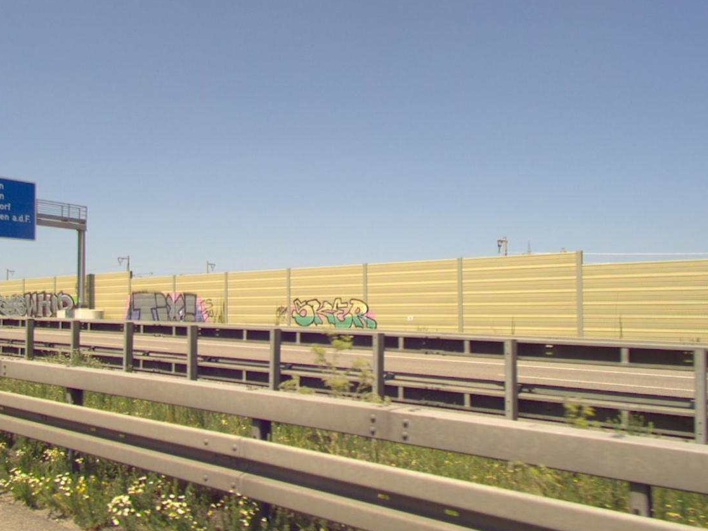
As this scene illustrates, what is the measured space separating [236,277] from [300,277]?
4881 mm

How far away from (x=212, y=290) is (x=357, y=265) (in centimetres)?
1084

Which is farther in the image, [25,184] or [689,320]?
[25,184]

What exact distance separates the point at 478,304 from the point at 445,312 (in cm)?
155

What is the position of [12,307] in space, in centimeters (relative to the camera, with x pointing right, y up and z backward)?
(-2987, -354, -5335)

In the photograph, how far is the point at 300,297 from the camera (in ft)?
114

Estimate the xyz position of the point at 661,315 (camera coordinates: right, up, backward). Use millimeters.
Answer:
(11083, -1801, -25358)

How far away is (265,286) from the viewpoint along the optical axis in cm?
3635

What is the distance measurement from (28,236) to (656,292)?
37153mm

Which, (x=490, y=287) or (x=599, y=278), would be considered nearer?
(x=599, y=278)

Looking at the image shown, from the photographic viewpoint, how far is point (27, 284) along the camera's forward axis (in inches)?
2046

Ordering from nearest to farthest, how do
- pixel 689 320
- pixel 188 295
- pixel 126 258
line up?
pixel 689 320 → pixel 188 295 → pixel 126 258

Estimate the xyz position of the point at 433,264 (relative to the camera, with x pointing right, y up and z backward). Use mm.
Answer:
(3558, 44, -30511)

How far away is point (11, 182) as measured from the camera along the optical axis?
4115cm

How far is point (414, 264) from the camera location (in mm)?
31058

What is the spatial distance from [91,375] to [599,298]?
67.2 ft

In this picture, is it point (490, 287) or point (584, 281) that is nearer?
point (584, 281)

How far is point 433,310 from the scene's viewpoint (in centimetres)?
3040

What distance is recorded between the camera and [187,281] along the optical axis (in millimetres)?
40365

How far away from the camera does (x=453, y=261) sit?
1181 inches

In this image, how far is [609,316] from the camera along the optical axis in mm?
26299

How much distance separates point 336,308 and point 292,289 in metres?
3.05

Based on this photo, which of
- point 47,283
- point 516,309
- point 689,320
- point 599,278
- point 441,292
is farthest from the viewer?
point 47,283
